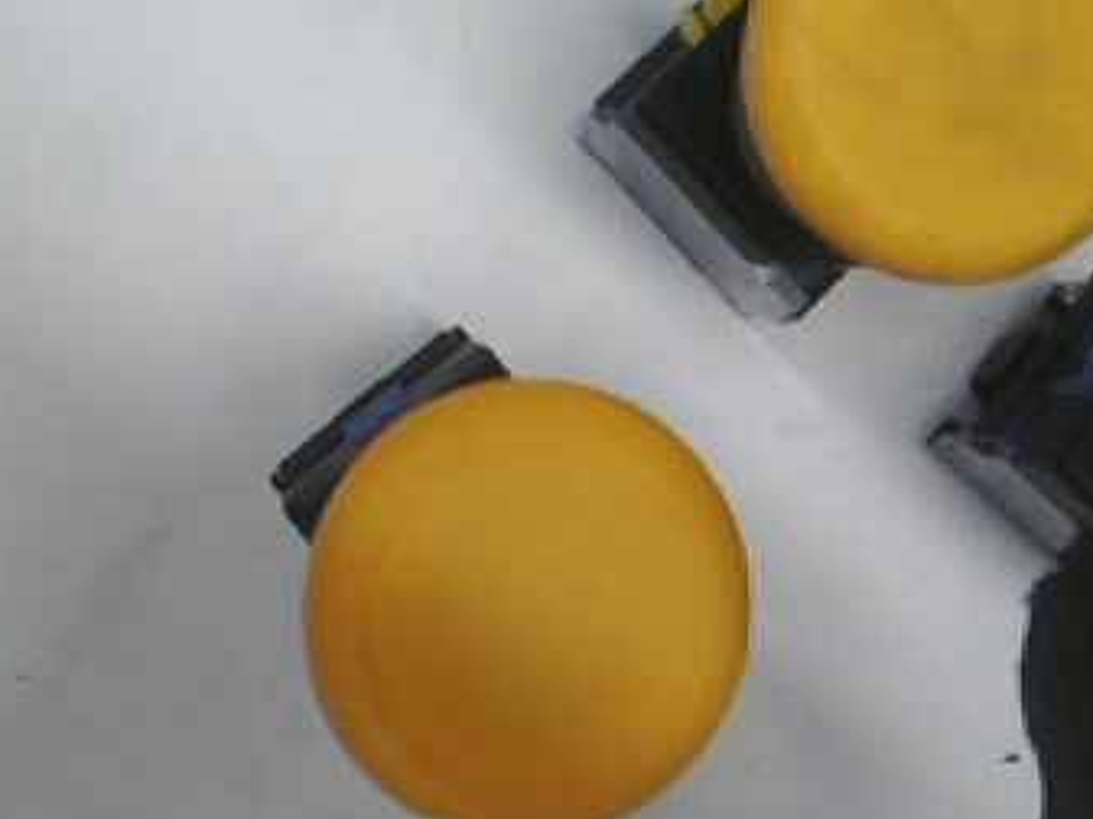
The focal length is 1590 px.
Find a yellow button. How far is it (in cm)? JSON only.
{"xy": [528, 606], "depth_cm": 13.3}
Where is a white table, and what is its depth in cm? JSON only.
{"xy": [95, 170], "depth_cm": 20.3}
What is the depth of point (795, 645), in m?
0.213
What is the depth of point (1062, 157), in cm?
14.0
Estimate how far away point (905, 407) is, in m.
0.216
